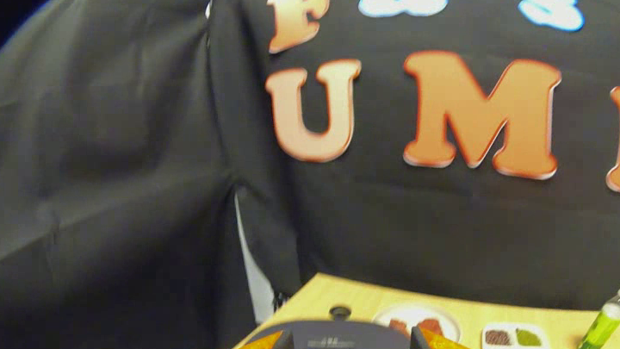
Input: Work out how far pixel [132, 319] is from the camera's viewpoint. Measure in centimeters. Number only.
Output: 59.6
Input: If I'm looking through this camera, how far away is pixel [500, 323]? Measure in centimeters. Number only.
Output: 42.3
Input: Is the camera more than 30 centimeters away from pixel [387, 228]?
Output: Yes.
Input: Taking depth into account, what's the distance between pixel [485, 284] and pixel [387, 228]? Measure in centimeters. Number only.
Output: 32.1
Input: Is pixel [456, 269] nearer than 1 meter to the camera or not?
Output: Yes.
